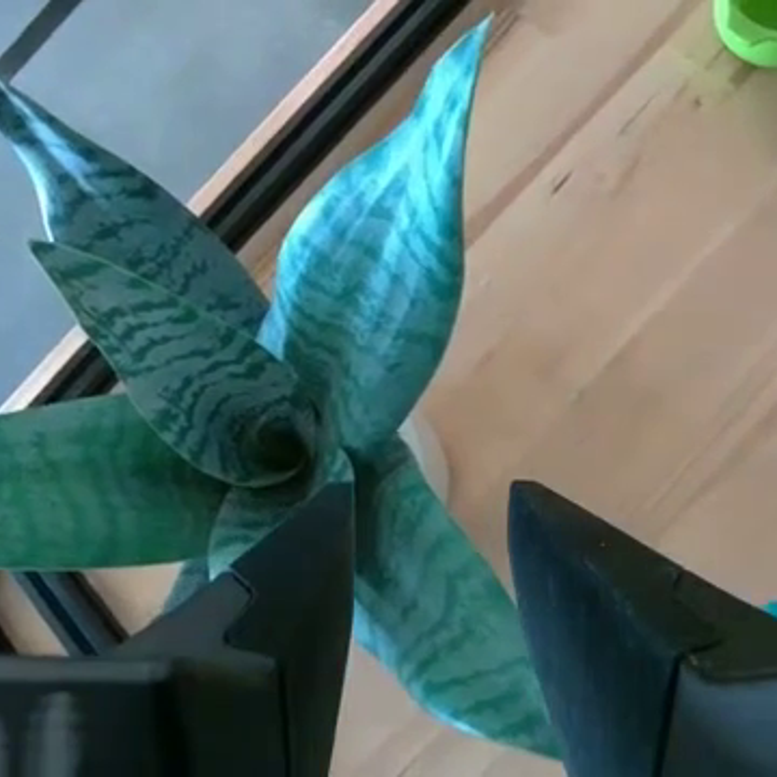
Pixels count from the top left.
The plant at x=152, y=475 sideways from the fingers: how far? left: 0.078 m
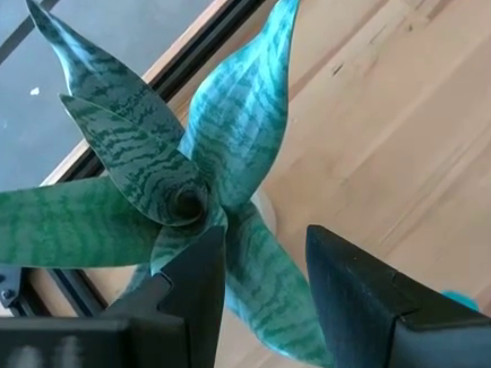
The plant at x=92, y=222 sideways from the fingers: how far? left: 0.090 m
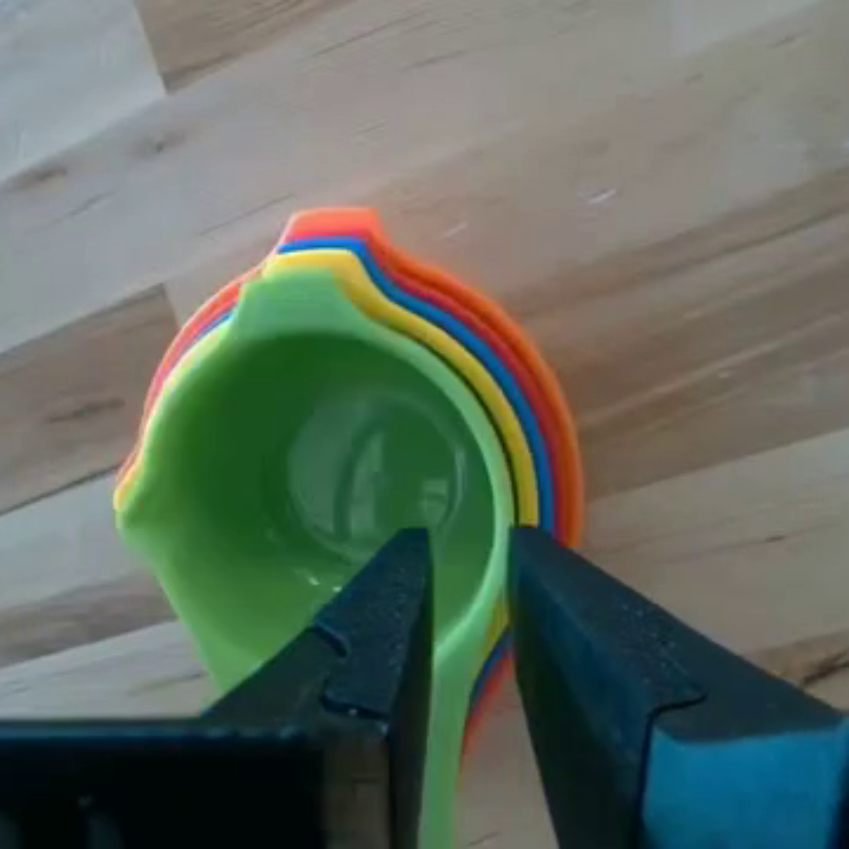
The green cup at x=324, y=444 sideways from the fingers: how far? left: 0.027 m
